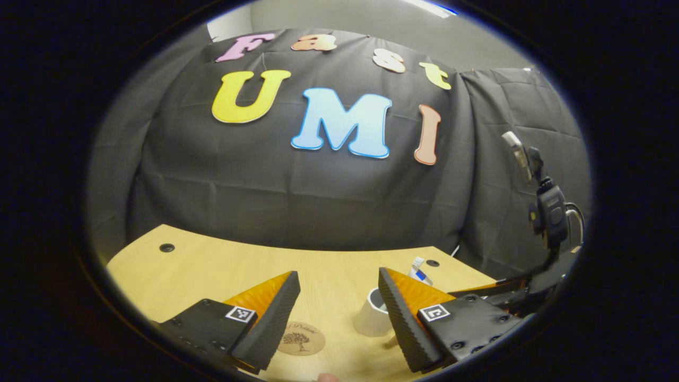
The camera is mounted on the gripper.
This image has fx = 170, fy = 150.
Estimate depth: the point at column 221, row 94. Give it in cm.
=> 50.6 cm
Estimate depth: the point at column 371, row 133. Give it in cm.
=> 71.0 cm
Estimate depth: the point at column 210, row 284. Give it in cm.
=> 26.9 cm
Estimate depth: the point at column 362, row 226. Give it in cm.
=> 76.5 cm
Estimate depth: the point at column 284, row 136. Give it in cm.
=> 62.7 cm
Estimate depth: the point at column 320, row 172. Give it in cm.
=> 68.2 cm
